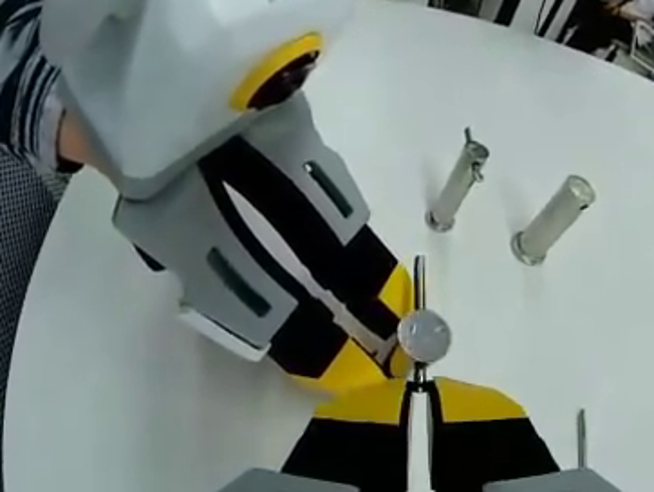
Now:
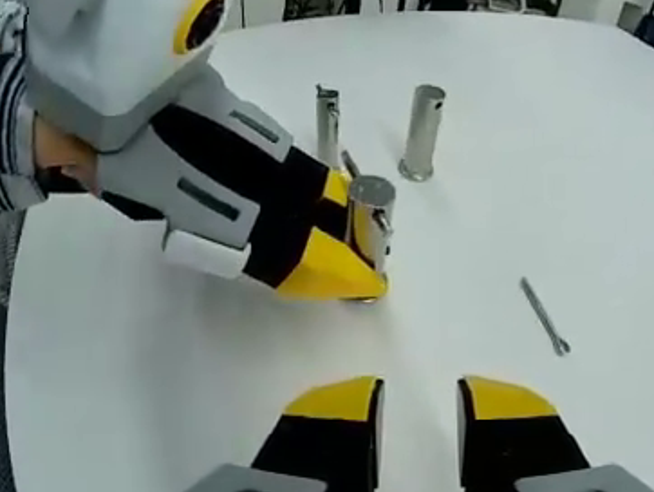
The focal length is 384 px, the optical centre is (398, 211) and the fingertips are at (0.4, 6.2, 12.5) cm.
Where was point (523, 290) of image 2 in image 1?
[576, 420]
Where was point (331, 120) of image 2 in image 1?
[469, 177]
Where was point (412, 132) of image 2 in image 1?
[544, 215]
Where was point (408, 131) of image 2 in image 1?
[539, 211]
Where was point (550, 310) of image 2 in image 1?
[589, 444]
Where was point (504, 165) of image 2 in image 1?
[611, 275]
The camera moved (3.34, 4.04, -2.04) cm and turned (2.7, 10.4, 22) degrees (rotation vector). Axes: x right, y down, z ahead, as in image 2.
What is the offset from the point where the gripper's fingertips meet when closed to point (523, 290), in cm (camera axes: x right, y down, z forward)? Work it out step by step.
In image 1: (576, 420)
Lens distortion: too large to triangulate
Depth: about 20.9 cm
Right of the camera: about 7.2 cm
Down from the camera: about 4.5 cm
Offset = (right, down, depth) - fingertips = (7.2, 4.5, 20.9) - (0.4, 6.2, 12.5) = (6.8, -1.7, 8.4) cm
Between the fingers? no
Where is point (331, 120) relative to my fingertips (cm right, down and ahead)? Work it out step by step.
In image 1: (469, 177)
Lens distortion: small
With the camera's turn undone = (469, 177) rotated by (-2.7, -10.4, -22) degrees = (386, 185)
Disparity in y = 185 - 120 = 65 px
Pixels from centre = 185 - 211 = -26 px
Depth = (focal length * move down - pixels from centre * move ahead) / disparity = (384 * 4.04 - (-26) * (-2.04)) / 65 = (1551.36 - 53.04) / 65 = 1498.32 / 65 = 23.1 cm
Right of the camera: about -4.1 cm
Down from the camera: about -5.7 cm
Offset = (right, down, depth) - fingertips = (-4.1, -5.7, 23.1) - (0.4, 6.2, 12.5) = (-4.5, -11.9, 10.6) cm
Between the fingers? no
